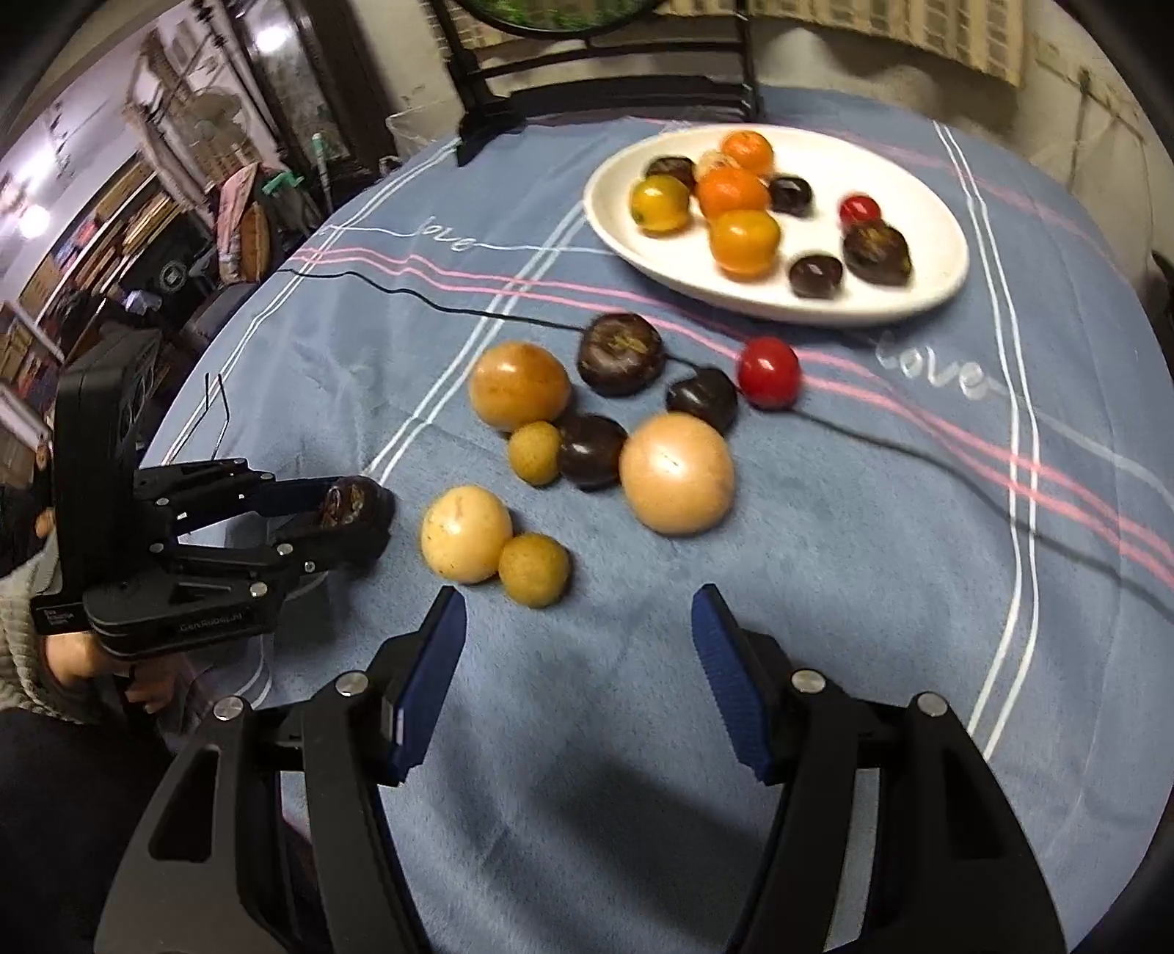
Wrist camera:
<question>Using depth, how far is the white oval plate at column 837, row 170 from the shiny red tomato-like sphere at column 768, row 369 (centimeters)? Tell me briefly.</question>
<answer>approx 24.9 centimetres</answer>
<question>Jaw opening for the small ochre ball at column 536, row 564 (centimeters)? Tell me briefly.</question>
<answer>roughly 2.6 centimetres</answer>
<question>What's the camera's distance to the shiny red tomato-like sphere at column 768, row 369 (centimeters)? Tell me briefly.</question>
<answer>About 17.5 centimetres from the camera.</answer>
